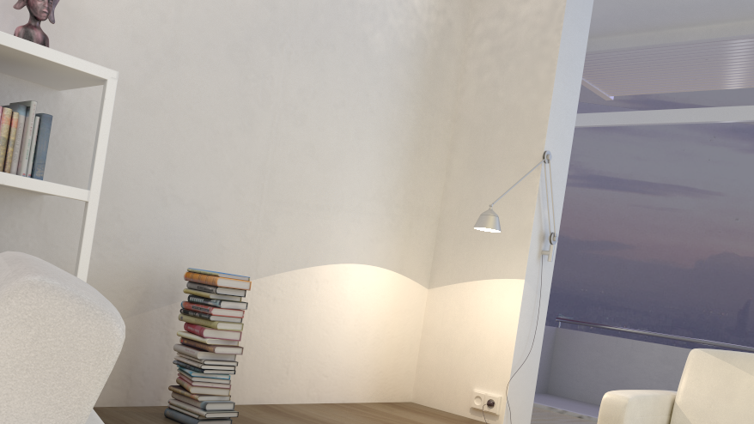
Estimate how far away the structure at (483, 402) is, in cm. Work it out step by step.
Edges: (472, 399), (501, 405)
Physical size ≈ 18.9 cm
Size in pixels = √((501 − 472)² + (405 − 399)²) = 30 px
Focal length ≈ 760 px
Distance = focal length × physical size ÷ size in pixels = 760 × 18.9 ÷ 30 = 478.8 cm
